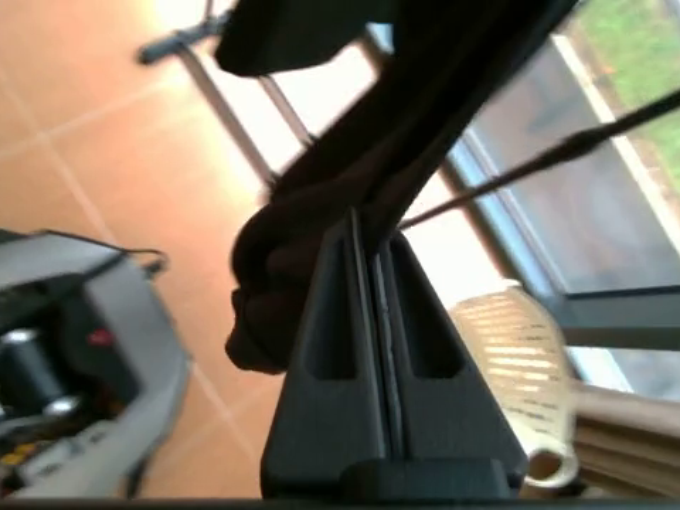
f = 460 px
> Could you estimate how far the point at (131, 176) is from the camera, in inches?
45.6 in
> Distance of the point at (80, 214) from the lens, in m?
1.104 m
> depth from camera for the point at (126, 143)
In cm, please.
116.6 cm
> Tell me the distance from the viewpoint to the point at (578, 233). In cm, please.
133.1 cm
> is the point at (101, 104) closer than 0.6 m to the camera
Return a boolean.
false
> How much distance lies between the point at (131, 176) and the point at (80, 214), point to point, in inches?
6.1 in
